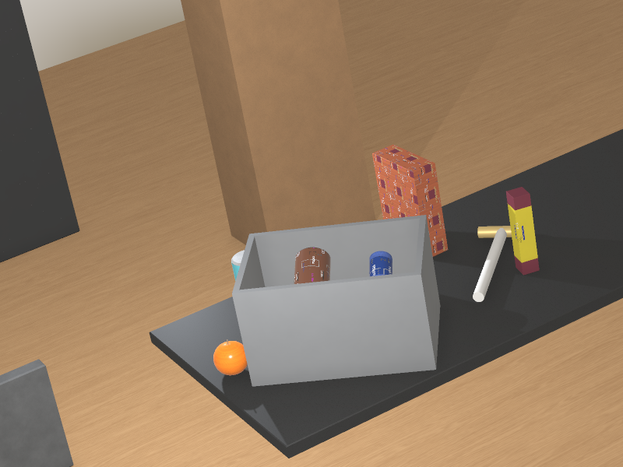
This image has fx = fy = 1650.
the box near (410, 191) to the hammer near (491, 257) straight line: 0.23 meters.
3D dist the spot at pixel (385, 153) to the spot at pixel (394, 312): 0.60 meters.
d(the spot at pixel (392, 263), the spot at pixel (431, 365)): 0.28 meters.
distance the spot at pixel (398, 138) to the spot at pixel (259, 349): 3.10 meters.
the spot at pixel (269, 331) depth (from camera): 3.32 meters.
depth at the box near (410, 191): 3.70 meters.
further back: the spot at pixel (398, 138) or the hammer near (491, 257): The spot at pixel (398, 138).
